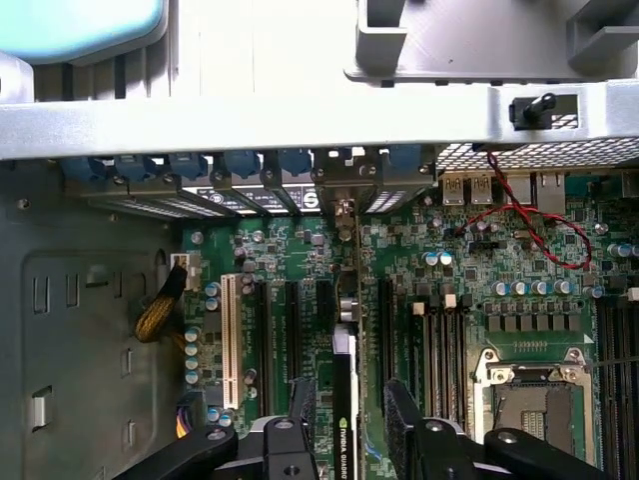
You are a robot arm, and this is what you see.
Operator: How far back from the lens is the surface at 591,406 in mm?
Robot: 256
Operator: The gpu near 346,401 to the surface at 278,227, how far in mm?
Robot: 123
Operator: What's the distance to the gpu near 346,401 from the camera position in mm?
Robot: 193
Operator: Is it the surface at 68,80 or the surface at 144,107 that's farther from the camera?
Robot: surface at 68,80
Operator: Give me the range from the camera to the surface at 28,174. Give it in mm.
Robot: 141
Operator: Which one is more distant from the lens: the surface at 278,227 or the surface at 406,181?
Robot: surface at 278,227
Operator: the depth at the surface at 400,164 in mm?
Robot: 147
